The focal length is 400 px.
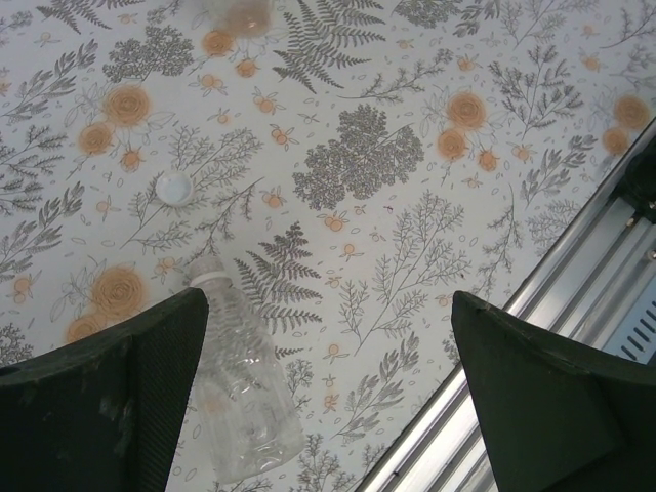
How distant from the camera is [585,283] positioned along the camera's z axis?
37.6 centimetres

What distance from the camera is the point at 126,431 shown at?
0.093m

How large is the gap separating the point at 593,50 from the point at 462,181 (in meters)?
0.222

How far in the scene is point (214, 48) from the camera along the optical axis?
0.388 meters

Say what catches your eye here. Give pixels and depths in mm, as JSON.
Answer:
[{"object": "loose white cap", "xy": [174, 188], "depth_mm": 356}, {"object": "bottle", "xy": [241, 380], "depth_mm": 331}]

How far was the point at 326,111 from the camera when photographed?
38.6cm

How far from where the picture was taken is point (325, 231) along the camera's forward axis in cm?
36.3

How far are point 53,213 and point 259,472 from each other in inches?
10.90

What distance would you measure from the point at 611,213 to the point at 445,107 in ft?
0.640

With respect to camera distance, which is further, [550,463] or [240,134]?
[240,134]

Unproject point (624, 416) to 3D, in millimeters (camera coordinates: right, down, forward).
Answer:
(45, 25, 59)

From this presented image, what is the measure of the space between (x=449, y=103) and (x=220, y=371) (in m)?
0.332

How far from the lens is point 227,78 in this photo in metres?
0.383

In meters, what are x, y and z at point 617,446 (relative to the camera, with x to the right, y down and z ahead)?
(0.045, 0.030, 0.061)

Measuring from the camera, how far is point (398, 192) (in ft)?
1.235

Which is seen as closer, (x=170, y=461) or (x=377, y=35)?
(x=170, y=461)

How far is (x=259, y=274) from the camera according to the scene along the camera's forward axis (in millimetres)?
350

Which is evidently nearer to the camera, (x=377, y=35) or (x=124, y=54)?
(x=124, y=54)
